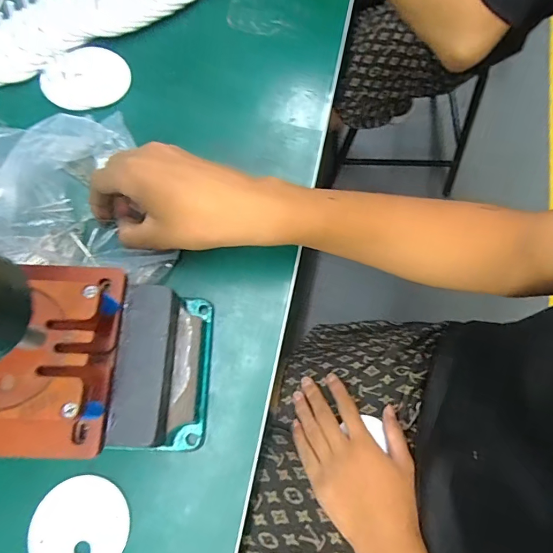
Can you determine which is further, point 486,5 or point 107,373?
point 486,5

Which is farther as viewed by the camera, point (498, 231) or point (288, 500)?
point (288, 500)

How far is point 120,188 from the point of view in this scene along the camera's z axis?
0.283 meters

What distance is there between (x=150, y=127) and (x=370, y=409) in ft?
1.163

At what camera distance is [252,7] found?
16.62 inches

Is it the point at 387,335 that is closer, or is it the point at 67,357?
the point at 67,357

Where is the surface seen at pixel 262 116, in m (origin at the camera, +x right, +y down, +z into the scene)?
(-0.013, -0.150, 0.389)

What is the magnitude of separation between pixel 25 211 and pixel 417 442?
1.352 ft

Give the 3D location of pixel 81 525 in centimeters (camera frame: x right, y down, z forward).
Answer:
(-13.0, 16.6, 27.7)

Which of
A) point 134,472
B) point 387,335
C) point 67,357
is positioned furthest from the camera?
point 387,335

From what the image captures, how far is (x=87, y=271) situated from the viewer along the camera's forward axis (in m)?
0.261

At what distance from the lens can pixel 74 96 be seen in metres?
0.381

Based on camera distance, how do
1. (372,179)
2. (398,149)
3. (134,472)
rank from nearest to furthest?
(134,472) < (398,149) < (372,179)

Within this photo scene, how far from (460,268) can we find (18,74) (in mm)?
429

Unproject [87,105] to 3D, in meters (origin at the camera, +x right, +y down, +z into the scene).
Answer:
(-0.172, -0.156, 0.379)

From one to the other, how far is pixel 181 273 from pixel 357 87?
523 mm

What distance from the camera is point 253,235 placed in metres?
0.288

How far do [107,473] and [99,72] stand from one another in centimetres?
34.5

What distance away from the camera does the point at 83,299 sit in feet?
0.727

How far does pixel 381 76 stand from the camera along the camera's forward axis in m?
0.694

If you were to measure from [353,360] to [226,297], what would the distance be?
0.679 feet

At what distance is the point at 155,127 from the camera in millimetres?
382

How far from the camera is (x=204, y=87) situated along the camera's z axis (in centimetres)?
39.6
